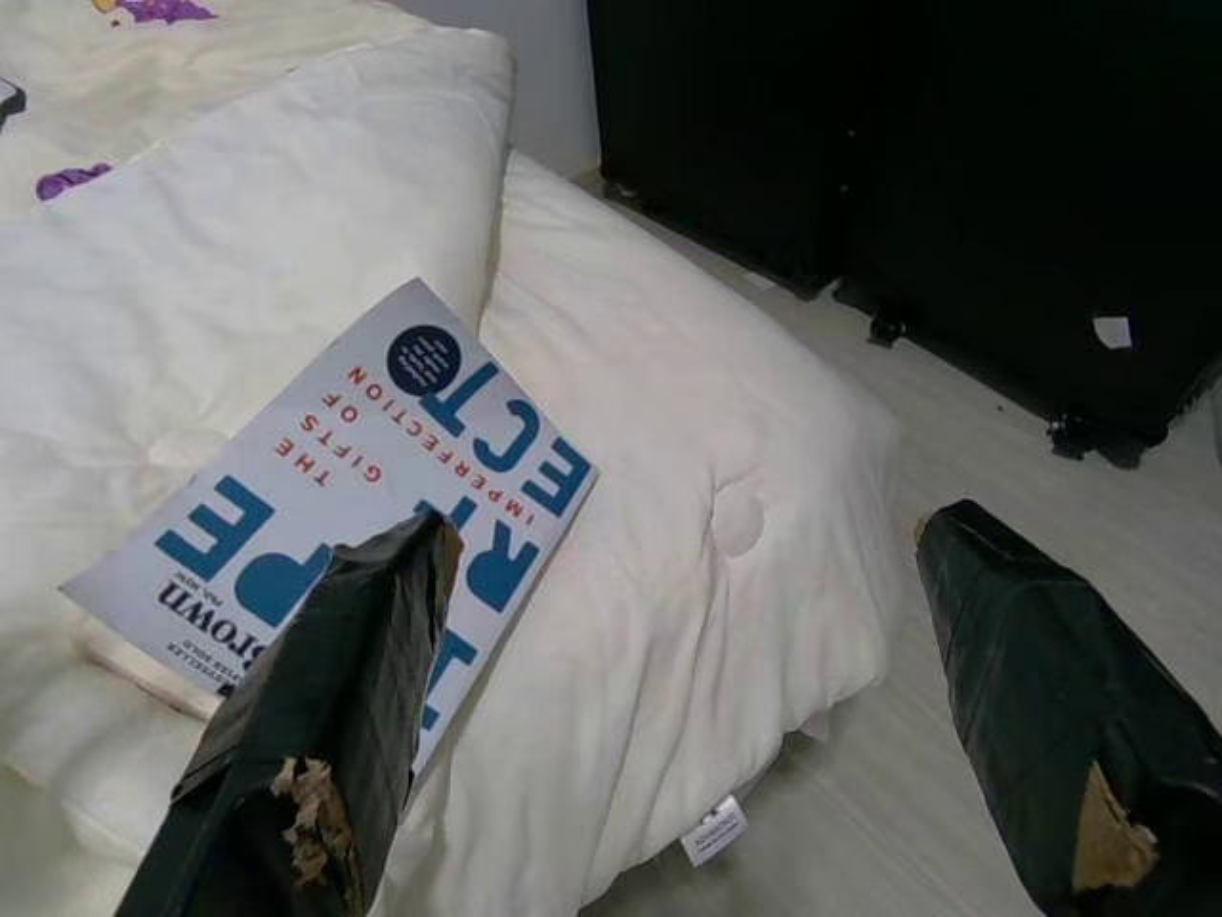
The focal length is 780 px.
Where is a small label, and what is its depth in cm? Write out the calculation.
Location: (722, 822)
Edges: (687, 854), (740, 810)
Span in the image = √((740 − 687)² + (854 − 810)²) = 69 px
Physical span ≈ 3.8 cm
Depth = focal length × physical span ÷ span in the image = 780 × 3.8 ÷ 69 = 43.0 cm
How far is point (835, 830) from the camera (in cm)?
74.4
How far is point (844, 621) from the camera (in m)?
0.448
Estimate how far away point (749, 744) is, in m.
0.414
